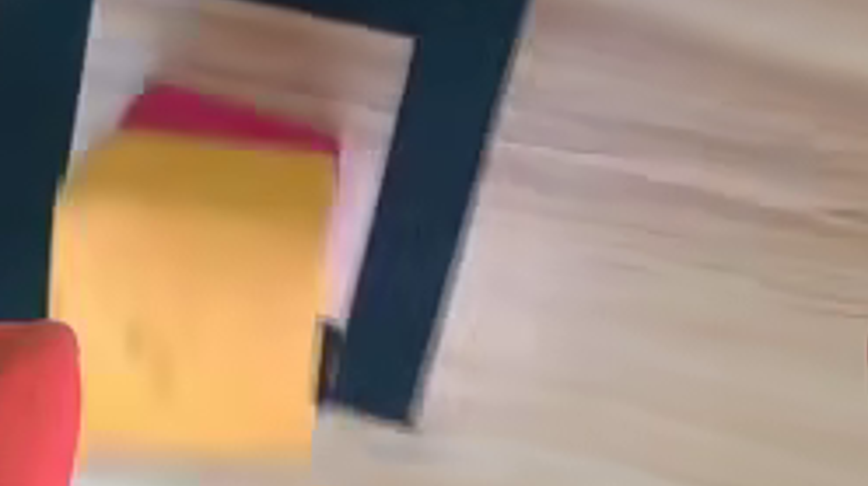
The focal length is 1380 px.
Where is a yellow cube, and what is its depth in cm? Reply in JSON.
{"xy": [197, 333], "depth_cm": 20.5}
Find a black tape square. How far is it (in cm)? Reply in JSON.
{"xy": [456, 159], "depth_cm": 27.9}
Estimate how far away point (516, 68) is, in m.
0.27
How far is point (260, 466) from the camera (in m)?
0.30
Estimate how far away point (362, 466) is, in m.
0.30
